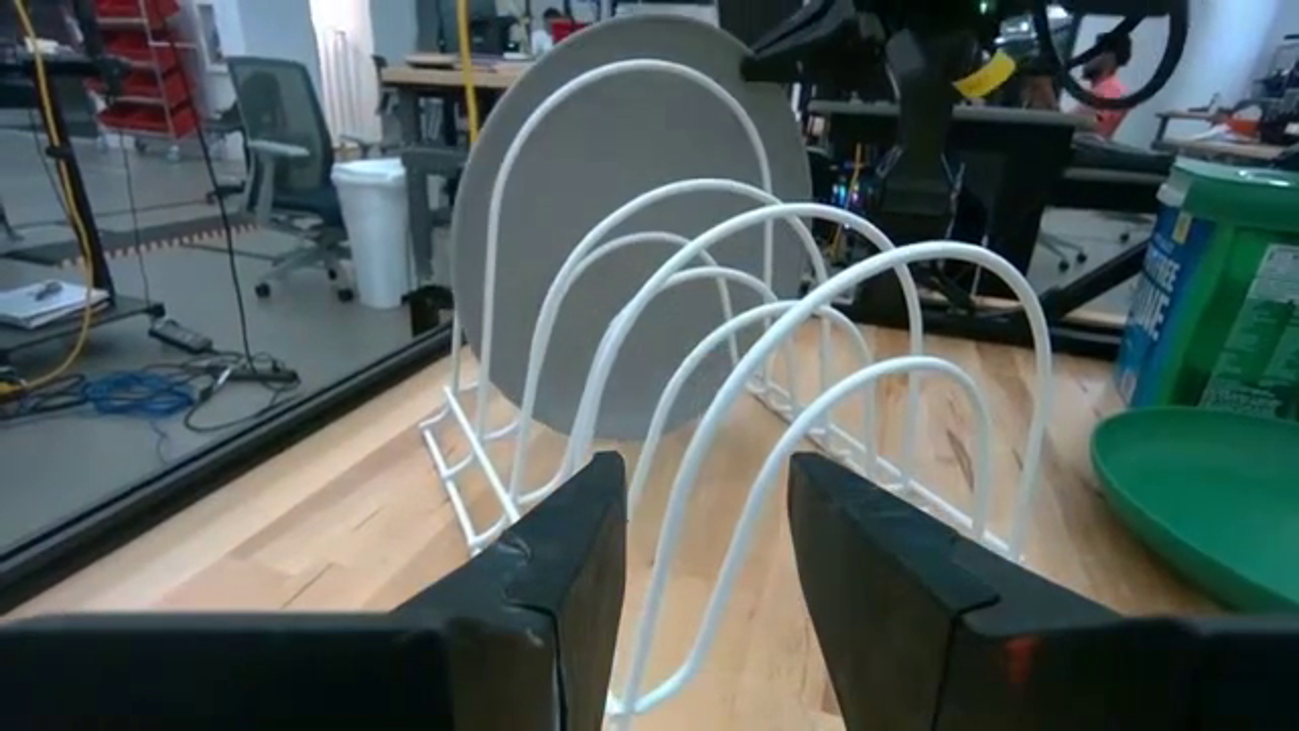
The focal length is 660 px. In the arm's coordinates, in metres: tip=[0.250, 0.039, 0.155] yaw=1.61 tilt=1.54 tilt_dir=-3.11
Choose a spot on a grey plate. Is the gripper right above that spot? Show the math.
Grey plate: pixel (642, 133)
Going straight down, the gripper lands: below the picture
Gap right in the picture ~ -0.020 m
Gap up in the picture ~ 0.313 m
Picture right, in the arm's axes = (cos(yaw), sin(yaw)) = (cos(1.61), sin(1.61)) = (-0.039, 0.999)
Picture up, in the arm's axes = (-sin(yaw), cos(yaw)) = (-0.999, -0.039)
Move = gap right * picture right + gap up * picture up = -0.020 * (-0.039, 0.999) + 0.313 * (-0.999, -0.039) = (-0.312, -0.032) m
Target = tip + move = (0.250, 0.039) + (-0.312, -0.032) = (-0.062, 0.007) m
Length of the move = sqrt((-0.312)**2 + (-0.032)**2) = 0.314 m
Lined up (within 0.02 m)? 0.314 >= 0.02, so no
